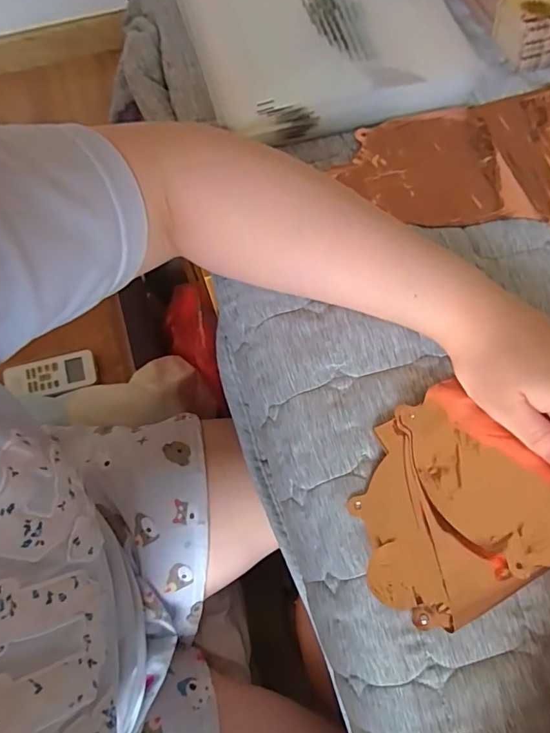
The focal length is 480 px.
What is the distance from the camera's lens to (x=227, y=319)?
15.91 inches

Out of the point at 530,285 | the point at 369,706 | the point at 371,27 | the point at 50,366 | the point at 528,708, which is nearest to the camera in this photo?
the point at 528,708

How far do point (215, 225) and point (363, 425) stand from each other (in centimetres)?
17.4

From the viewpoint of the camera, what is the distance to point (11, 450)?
0.291 meters

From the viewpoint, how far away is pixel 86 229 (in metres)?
0.304

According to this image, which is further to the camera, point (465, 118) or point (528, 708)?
point (465, 118)

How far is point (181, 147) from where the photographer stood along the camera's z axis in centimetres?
35.4

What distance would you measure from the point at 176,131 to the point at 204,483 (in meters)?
0.328

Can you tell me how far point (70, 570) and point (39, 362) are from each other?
454 millimetres

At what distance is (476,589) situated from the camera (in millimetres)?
260

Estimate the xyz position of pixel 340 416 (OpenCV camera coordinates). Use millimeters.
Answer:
(46, 36, 329)

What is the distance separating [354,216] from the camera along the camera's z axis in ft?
1.110

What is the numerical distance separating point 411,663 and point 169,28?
21.61 inches

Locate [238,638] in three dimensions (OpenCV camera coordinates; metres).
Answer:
(-0.046, 0.342, 0.563)

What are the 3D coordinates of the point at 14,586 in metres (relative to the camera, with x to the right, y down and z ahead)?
(-0.155, 0.133, 0.282)

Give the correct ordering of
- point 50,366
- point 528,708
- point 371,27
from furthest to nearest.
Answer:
point 50,366 > point 371,27 > point 528,708

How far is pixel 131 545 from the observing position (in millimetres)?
484

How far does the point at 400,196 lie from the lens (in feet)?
1.339

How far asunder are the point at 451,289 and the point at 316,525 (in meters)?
0.182

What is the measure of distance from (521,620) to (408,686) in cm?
8.2

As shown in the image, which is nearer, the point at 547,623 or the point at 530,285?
the point at 547,623

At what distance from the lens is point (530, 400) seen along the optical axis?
29.1 cm

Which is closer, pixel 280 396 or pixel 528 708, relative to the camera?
pixel 528 708
